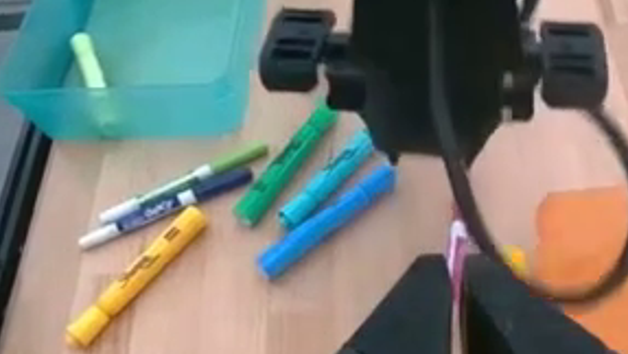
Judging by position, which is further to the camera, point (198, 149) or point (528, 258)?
point (198, 149)

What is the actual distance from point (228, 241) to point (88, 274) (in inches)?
4.07

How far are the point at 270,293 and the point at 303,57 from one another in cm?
18.9

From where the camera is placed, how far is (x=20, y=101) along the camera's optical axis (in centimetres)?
57.7

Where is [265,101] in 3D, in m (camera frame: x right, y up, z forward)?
(-0.038, 0.063, 0.606)

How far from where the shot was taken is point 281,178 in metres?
0.542

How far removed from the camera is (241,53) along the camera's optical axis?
596 millimetres

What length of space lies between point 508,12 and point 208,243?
0.336 m

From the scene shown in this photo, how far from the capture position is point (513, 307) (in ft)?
0.275

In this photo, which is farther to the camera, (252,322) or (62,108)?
(62,108)

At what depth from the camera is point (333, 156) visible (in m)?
0.559

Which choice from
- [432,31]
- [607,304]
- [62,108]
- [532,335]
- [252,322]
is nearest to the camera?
[532,335]

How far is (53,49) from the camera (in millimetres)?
648

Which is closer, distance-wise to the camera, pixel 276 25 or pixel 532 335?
pixel 532 335

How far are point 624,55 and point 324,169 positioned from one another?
0.269 meters

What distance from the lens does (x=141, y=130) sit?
1.958 ft

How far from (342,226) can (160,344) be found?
148mm

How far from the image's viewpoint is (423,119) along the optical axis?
29.8 cm

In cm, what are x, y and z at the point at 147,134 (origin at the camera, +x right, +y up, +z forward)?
(-13.3, 3.5, 59.9)

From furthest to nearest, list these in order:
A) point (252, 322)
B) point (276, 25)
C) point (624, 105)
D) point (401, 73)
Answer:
1. point (624, 105)
2. point (252, 322)
3. point (276, 25)
4. point (401, 73)

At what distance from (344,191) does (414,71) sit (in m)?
0.267

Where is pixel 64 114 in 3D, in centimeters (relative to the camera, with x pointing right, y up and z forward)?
(-19.4, 4.9, 58.8)

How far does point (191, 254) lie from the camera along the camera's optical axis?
53.0cm
